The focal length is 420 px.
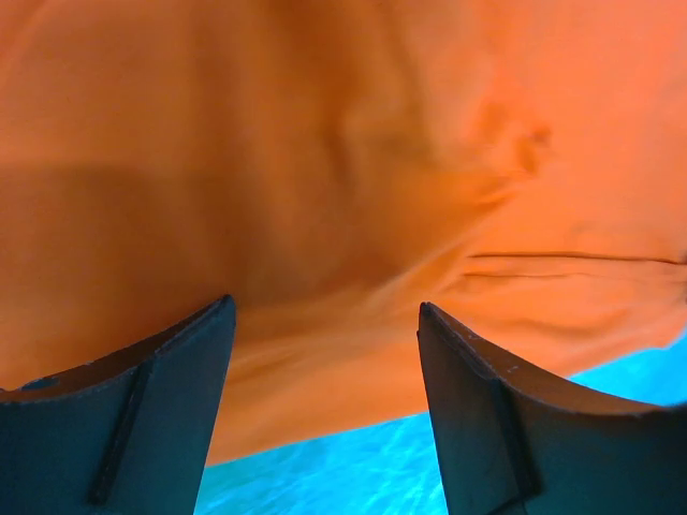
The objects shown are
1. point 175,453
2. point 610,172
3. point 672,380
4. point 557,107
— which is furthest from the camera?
point 672,380

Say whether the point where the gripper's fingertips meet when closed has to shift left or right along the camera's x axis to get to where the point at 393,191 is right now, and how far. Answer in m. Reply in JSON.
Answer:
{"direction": "right", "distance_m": 0.026}

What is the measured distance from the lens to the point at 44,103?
0.10m

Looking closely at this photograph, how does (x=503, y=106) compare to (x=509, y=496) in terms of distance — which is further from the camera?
(x=503, y=106)

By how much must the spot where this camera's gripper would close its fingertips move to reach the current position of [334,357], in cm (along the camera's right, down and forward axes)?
(0.2, 2.8, 4.8)

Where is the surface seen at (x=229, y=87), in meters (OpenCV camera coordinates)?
(-0.032, -0.049, 0.118)

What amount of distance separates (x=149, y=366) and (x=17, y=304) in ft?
0.20

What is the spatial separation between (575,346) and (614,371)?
0.498 feet

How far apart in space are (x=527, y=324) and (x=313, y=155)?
7.85 inches

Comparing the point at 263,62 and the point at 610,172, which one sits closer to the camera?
the point at 263,62

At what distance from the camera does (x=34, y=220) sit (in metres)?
0.11

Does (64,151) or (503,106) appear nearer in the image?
(64,151)

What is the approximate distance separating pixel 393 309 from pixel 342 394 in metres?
0.05

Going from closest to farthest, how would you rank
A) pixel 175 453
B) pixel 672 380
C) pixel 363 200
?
pixel 175 453
pixel 363 200
pixel 672 380

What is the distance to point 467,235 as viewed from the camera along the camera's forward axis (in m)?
0.20

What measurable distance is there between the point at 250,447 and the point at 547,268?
0.634 ft

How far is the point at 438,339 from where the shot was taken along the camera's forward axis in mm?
120

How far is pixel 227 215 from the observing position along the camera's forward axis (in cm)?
13.6

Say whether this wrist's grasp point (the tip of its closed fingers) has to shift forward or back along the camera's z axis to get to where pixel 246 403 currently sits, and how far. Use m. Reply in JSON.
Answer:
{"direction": "forward", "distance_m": 0.034}

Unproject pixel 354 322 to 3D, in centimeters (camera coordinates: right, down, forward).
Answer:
(0.6, 2.8, 19.2)

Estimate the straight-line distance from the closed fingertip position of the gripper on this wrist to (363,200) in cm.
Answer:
4.4

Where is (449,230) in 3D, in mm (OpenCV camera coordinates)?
(48, -13, 187)

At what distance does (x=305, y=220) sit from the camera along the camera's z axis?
15.2cm

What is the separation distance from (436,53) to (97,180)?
11.5cm

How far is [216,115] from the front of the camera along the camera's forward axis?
12.0cm

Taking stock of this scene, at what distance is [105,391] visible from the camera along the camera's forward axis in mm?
71

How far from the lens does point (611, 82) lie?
19.8 centimetres
